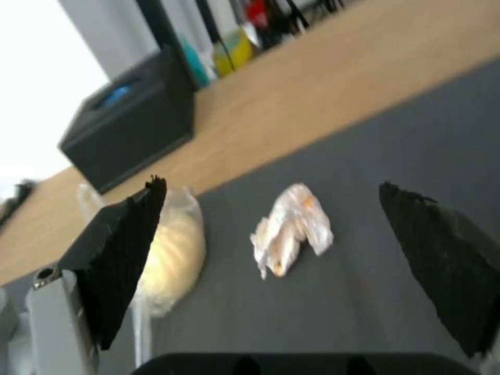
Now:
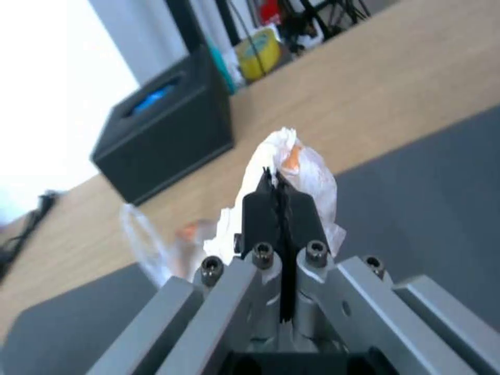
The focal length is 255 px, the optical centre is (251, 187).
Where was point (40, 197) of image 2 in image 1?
[17, 185]
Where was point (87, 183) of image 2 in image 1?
[63, 173]
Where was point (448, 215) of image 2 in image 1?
[347, 193]
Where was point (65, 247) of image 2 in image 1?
[39, 230]
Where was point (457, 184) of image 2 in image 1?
[358, 168]
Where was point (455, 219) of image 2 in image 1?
[351, 196]
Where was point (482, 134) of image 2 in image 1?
[383, 127]
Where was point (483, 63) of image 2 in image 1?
[396, 68]
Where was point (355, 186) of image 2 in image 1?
[284, 171]
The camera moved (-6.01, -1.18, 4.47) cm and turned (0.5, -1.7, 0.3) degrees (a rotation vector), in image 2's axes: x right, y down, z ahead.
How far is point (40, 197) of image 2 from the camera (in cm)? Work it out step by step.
Same point in image 1: (17, 185)
Lens distortion: small
Corrected for the turn = (17, 185) rotated by (-0.5, 1.7, -0.3) degrees = (31, 188)
Shift in x = 31 − 40 = -9 px, too small to triangulate
Estimated depth ≈ 59.0 cm
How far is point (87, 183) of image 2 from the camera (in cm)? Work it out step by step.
Same point in image 1: (63, 173)
Lens distortion: small
Corrected for the turn = (63, 173) rotated by (-0.5, 1.7, -0.3) degrees = (74, 176)
Shift in x = 74 − 87 = -13 px
Pixels from centre = 74 − 251 = -177 px
Depth = (focal length × move right − pixels from centre × move ahead) ÷ shift = (255 × (-6.01) − (-177) × 4.47) ÷ (-13) = (-1532.55 − (-791.19)) ÷ (-13) = -741.36 ÷ (-13) = 57.0 cm
